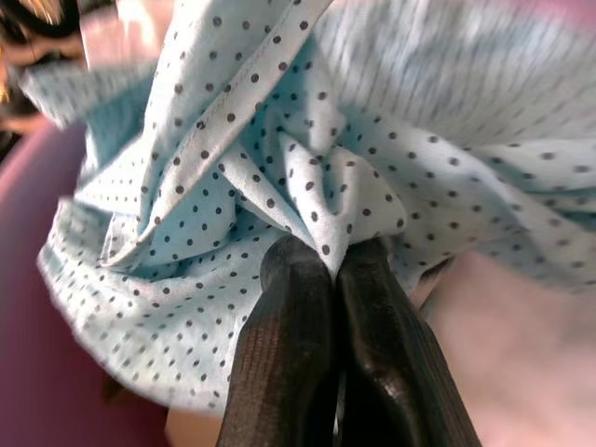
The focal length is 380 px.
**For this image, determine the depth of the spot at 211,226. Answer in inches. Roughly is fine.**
4 inches

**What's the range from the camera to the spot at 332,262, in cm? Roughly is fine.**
7 centimetres

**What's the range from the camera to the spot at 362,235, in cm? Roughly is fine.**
8 centimetres

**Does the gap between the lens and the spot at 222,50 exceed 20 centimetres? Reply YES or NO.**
NO

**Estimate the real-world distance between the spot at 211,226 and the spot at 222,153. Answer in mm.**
26 millimetres

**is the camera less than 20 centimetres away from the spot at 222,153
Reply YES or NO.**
YES

